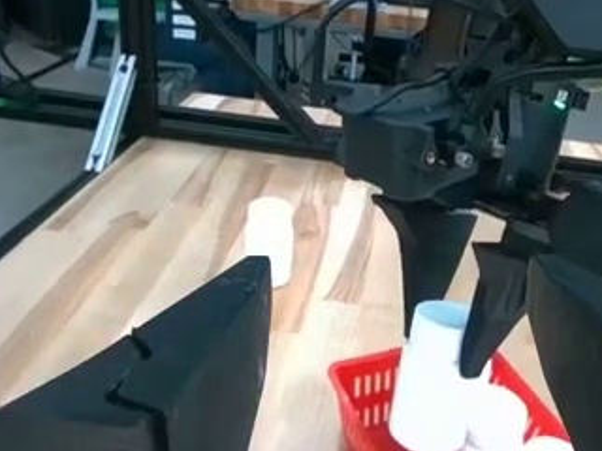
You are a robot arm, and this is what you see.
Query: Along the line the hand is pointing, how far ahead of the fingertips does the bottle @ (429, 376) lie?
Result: The bottle @ (429, 376) is 0.153 m ahead.
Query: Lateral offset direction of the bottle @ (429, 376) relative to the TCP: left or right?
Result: The bottle @ (429, 376)? right.
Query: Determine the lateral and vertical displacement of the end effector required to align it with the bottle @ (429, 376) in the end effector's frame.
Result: It's 0.025 m right and 0.139 m down.
